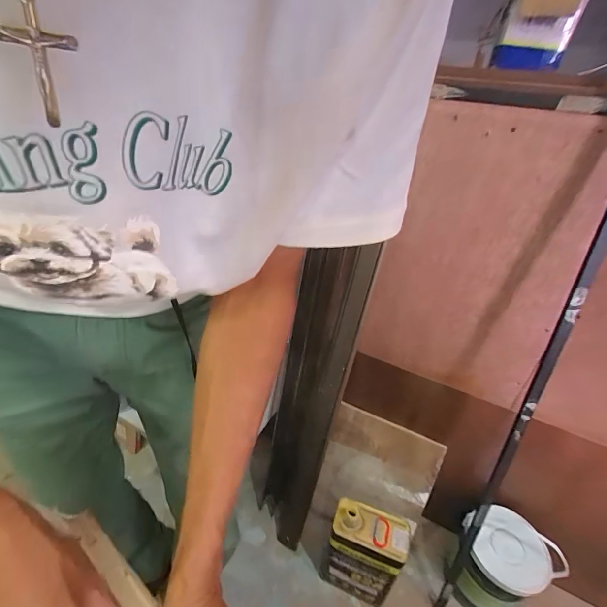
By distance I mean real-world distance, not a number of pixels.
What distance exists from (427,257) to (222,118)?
629 millimetres

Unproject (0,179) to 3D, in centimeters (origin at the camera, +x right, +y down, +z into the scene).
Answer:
(-12.4, -5.0, 13.9)

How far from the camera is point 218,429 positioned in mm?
281

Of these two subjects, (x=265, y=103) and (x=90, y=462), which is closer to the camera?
(x=265, y=103)

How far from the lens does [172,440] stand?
1.578 ft

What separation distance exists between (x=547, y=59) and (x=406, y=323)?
50.7 centimetres

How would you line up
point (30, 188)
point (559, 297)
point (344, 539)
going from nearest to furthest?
point (30, 188), point (559, 297), point (344, 539)

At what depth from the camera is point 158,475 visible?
114.6 cm

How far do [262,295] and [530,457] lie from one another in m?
1.317

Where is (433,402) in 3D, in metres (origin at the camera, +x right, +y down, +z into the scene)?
(0.355, 0.273, 0.961)

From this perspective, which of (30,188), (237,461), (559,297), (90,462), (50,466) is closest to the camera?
(30,188)

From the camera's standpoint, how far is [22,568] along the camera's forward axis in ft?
0.714

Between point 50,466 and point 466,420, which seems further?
point 466,420

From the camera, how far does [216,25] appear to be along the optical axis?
0.141 m

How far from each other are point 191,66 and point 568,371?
93.4cm

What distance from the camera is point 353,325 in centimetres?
76.0

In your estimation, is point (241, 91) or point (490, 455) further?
point (490, 455)

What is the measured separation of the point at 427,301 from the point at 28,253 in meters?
0.699

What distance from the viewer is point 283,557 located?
98.3 centimetres

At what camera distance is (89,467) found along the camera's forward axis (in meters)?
0.497

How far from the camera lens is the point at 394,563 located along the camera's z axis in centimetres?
79.9

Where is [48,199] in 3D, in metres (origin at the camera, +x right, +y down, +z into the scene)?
(-0.115, -0.047, 0.154)
